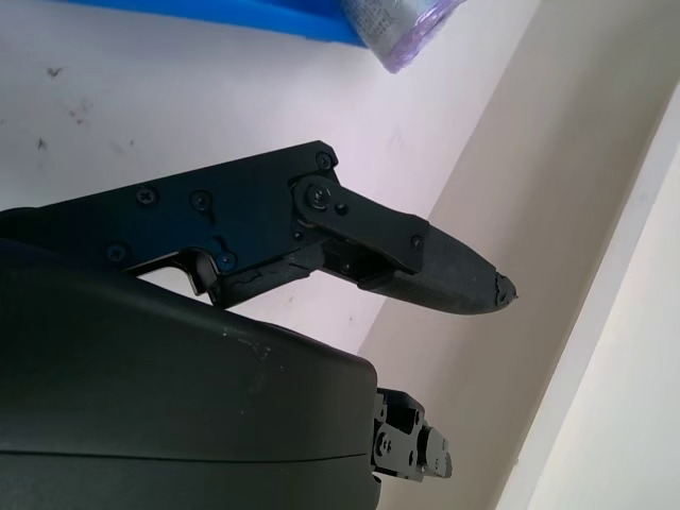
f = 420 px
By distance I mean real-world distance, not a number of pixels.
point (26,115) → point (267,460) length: 15.1 centimeters
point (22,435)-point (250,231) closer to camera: point (22,435)
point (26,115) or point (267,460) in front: point (267,460)
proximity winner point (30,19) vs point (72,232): point (72,232)
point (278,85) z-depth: 22.2 centimeters
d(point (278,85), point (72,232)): 17.9 centimeters
